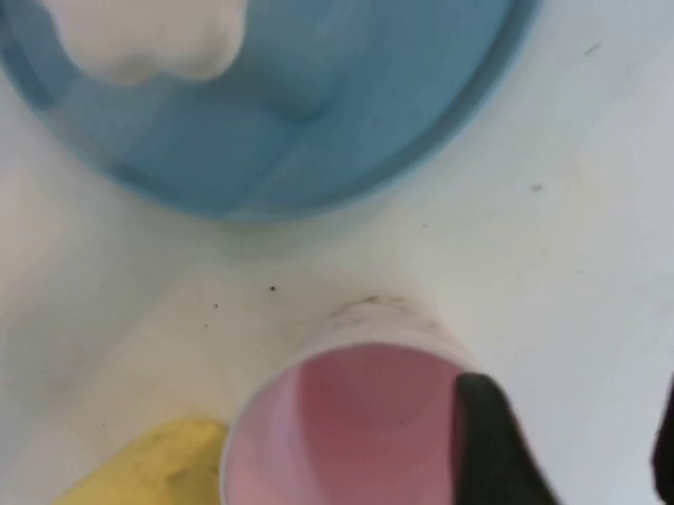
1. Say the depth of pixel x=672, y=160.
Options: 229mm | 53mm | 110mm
229mm
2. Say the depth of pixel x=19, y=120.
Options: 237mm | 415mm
237mm
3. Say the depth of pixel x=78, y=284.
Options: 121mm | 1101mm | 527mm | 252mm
252mm
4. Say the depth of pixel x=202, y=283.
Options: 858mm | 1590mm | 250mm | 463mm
250mm
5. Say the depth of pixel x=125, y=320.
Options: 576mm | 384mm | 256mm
256mm
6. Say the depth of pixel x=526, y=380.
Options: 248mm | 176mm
248mm
